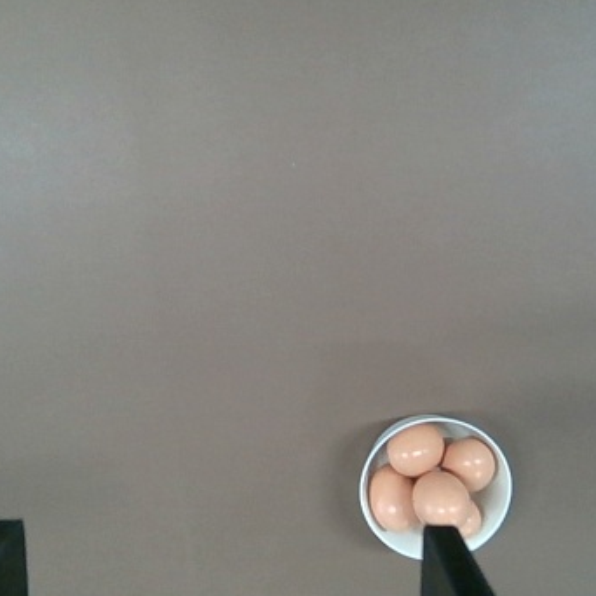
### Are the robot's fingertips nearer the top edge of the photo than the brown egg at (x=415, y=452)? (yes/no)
no

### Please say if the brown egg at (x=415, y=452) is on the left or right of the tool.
right

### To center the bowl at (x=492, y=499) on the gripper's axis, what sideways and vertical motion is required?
right by 18.9 cm, then down by 14.8 cm

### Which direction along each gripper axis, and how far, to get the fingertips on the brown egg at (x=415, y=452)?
right by 12.3 cm, then down by 10.4 cm, then forward by 34.6 cm

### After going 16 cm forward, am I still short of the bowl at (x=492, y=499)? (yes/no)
yes

